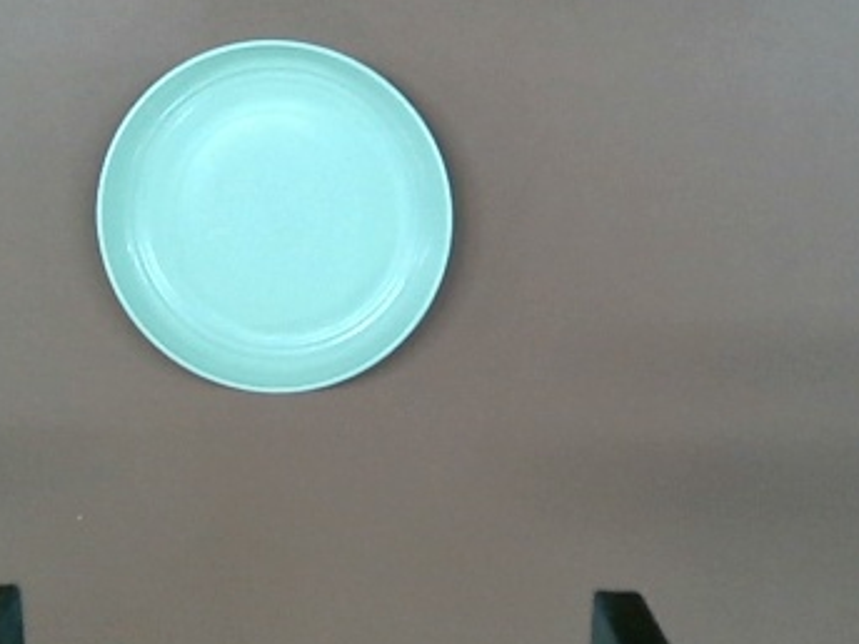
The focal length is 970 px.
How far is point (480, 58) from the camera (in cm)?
55.0
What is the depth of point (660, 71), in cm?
54.9
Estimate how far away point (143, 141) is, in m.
0.544
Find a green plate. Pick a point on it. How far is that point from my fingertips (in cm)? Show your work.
Where the fingertips would meet: pixel (317, 612), depth ≈ 16.4 cm
Green plate: pixel (270, 193), depth ≈ 55.9 cm
Ahead = object depth - fingertip depth = 55.9 - 16.4 = 39.5 cm
Right of the fingertips ≈ -5.3 cm
Down from the fingertips ≈ -9.9 cm
Straight-line distance = √(ahead² + right² + down²) = √(39.5² + (-5.3)² + (-9.9)²) = 41.1 cm
